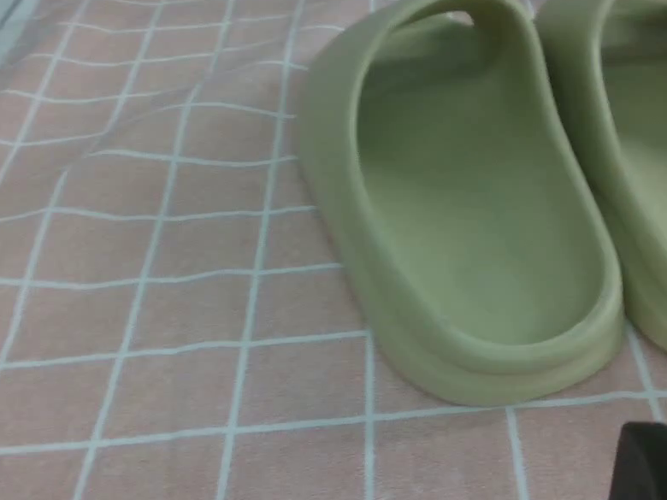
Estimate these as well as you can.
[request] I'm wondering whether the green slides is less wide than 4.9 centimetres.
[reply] no
